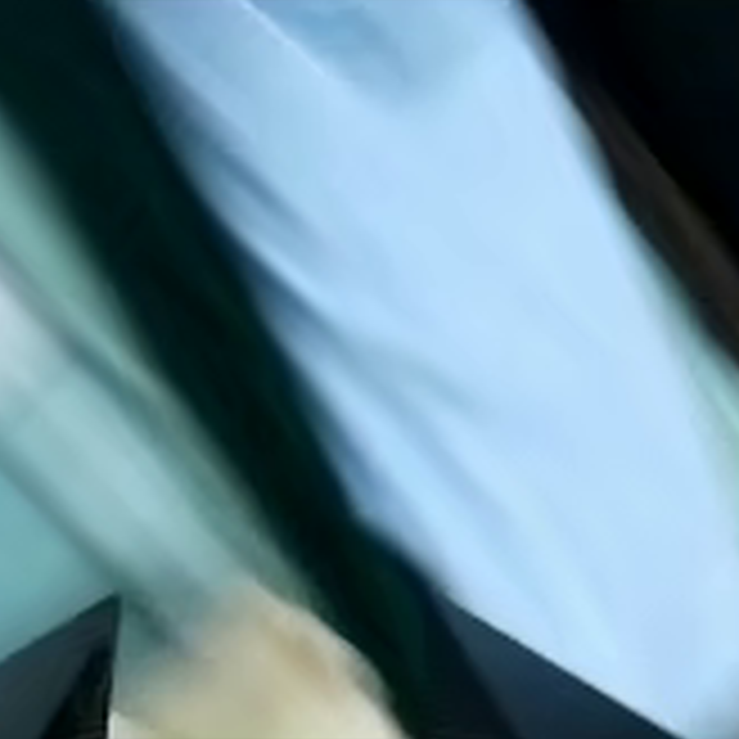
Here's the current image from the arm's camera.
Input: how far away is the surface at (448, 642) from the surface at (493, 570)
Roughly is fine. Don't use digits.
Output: Two hundred eighty-two millimetres.
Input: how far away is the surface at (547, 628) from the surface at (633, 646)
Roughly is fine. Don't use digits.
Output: Fifty-three millimetres.
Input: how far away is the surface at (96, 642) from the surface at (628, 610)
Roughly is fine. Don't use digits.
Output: Three hundred seventy-one millimetres.
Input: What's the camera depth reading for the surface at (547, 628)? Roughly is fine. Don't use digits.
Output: Four hundred sixty-eight millimetres.
